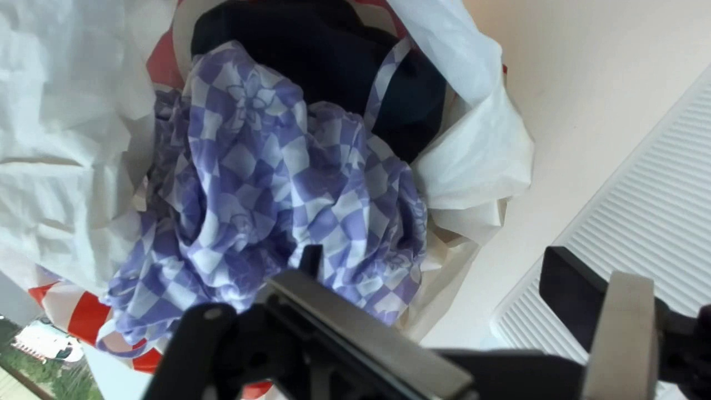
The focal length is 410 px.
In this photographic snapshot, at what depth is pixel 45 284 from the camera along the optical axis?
28.3cm

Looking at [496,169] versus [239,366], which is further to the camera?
[496,169]

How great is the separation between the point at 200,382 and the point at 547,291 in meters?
0.130

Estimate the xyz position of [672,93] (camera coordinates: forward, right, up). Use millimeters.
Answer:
(347, 268, 92)

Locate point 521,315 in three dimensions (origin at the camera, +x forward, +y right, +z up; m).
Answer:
(0.381, 0.152, -0.106)

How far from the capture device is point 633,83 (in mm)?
347

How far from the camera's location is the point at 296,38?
263 millimetres

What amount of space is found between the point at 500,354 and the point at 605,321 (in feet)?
0.089

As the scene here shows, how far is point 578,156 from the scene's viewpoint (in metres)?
0.369

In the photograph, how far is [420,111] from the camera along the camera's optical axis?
0.278 m

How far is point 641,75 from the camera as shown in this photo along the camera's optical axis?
0.345 meters

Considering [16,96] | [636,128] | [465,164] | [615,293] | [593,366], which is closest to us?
[593,366]

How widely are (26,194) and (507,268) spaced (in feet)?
1.234

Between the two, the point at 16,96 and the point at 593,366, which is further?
the point at 16,96

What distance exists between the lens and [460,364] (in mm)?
89

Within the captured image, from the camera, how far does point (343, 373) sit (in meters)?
0.088

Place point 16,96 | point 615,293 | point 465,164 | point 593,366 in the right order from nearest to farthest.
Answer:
point 593,366 < point 615,293 < point 16,96 < point 465,164

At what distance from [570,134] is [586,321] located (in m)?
0.277

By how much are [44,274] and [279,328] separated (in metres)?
0.264

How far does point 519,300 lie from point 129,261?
33.3cm

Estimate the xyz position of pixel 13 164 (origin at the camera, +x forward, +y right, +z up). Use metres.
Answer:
(0.184, -0.155, 0.017)

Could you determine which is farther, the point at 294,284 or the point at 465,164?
the point at 465,164

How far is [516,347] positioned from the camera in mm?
370
